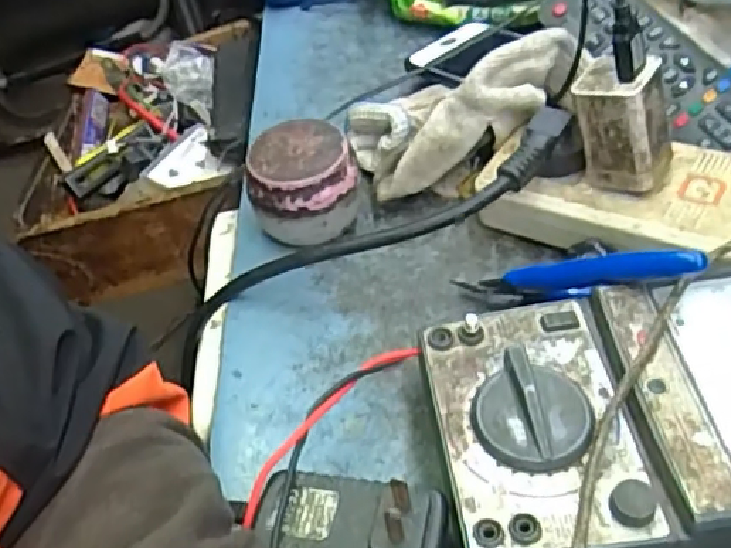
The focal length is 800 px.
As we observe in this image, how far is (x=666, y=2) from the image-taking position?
0.497 meters

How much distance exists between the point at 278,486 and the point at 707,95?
1.025 feet

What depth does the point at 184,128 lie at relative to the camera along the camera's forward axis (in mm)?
793

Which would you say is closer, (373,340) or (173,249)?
(373,340)

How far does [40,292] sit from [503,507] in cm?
18.3

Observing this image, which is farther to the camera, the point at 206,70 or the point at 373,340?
the point at 206,70

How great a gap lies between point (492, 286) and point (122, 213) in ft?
1.299

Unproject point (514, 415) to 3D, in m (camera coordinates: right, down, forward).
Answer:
(0.058, 0.055, 0.315)

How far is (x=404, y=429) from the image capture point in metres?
0.362

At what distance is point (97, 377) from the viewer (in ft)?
0.962

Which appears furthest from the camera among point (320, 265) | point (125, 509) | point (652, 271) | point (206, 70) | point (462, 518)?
point (206, 70)

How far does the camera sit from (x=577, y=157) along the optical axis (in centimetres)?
41.3

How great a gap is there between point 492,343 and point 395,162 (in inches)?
5.95

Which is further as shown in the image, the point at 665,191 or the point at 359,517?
the point at 665,191

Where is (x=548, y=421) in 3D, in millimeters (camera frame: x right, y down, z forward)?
(71, 57, 311)

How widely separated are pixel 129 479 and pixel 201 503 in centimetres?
2.7

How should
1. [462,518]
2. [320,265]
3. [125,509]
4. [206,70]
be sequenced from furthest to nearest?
[206,70]
[320,265]
[462,518]
[125,509]

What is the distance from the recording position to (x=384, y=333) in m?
0.403

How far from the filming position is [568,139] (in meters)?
0.412

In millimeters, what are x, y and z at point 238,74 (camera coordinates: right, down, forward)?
(-122, -193, 771)

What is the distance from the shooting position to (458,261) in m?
0.436

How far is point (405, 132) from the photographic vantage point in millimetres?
458

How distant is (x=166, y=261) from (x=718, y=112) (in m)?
0.465
